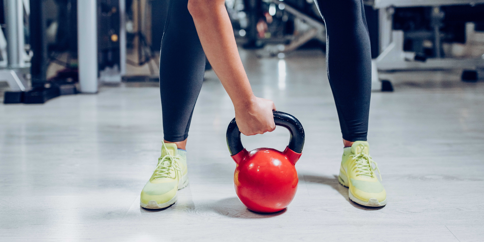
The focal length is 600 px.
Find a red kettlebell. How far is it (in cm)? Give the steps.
Pixel: (266, 168)
Endpoints: (257, 211), (279, 112)
Size in pixels = √((279 - 257)² + (211 - 112)²) = 101 px
Real size ≈ 26.3 cm
Depth = focal length · real size / size in pixels = 600 · 26.3 / 101 = 156.2 cm
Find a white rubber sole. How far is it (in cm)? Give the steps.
Pixel: (355, 199)
Endpoints: (338, 179), (381, 206)
Size in pixels = √((381 - 338)² + (206 - 179)²) = 51 px
Real size ≈ 14.1 cm
Depth = focal length · real size / size in pixels = 600 · 14.1 / 51 = 165.9 cm
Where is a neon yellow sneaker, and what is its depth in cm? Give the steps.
Pixel: (166, 178)
Endpoints: (152, 208), (179, 149)
Size in pixels = √((179 - 152)² + (208 - 149)²) = 65 px
Real size ≈ 18.6 cm
Depth = focal length · real size / size in pixels = 600 · 18.6 / 65 = 171.7 cm
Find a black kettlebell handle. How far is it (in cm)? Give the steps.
Pixel: (278, 121)
Endpoints: (227, 138), (303, 129)
Size in pixels = √((303 - 227)² + (138 - 129)²) = 77 px
Real size ≈ 19.9 cm
Depth = focal length · real size / size in pixels = 600 · 19.9 / 77 = 155.1 cm
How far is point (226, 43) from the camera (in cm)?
141.0
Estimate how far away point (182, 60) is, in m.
1.74
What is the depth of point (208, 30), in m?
1.41
